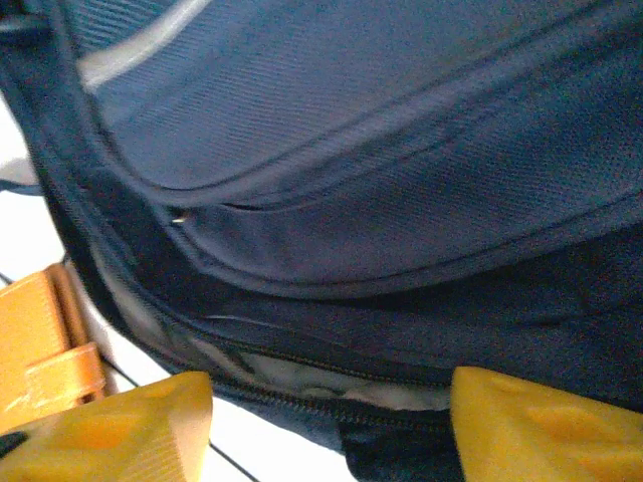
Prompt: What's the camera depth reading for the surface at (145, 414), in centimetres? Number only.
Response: 7

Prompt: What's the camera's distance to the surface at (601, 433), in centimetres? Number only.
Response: 6

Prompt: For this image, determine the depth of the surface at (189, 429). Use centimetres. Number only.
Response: 8

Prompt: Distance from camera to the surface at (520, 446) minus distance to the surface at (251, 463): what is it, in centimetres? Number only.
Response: -11

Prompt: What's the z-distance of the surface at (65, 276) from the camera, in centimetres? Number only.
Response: 20

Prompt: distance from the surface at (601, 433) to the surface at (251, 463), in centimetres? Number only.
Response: 15

